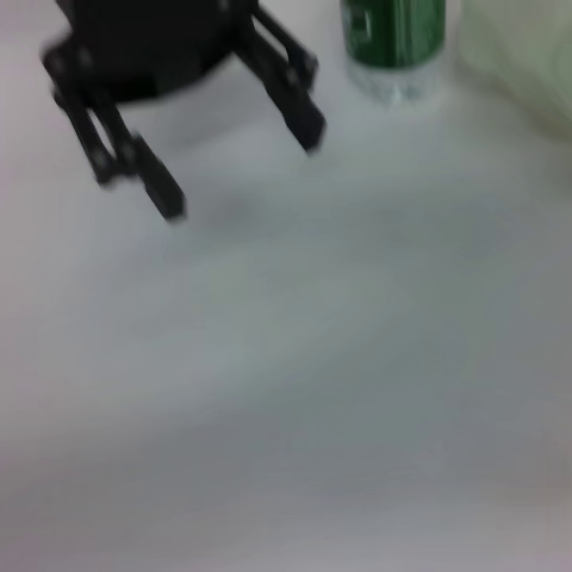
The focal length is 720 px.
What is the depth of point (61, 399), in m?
0.358
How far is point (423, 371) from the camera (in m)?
0.346
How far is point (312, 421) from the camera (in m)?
0.337
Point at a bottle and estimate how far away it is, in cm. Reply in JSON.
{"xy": [395, 36], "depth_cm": 39.2}
